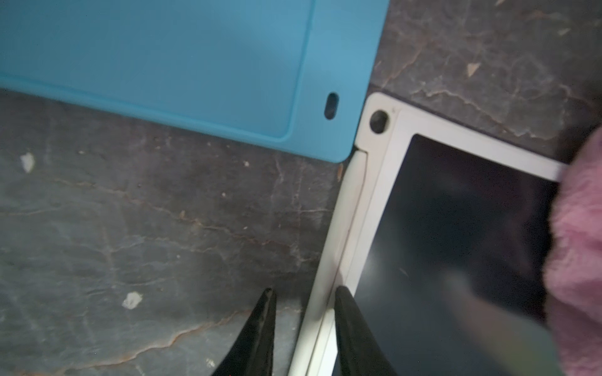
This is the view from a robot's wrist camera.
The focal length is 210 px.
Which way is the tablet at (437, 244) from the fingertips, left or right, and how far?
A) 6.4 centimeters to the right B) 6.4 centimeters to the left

A) 6.4 centimeters to the right

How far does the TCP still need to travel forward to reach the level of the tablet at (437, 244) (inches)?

0.6 inches

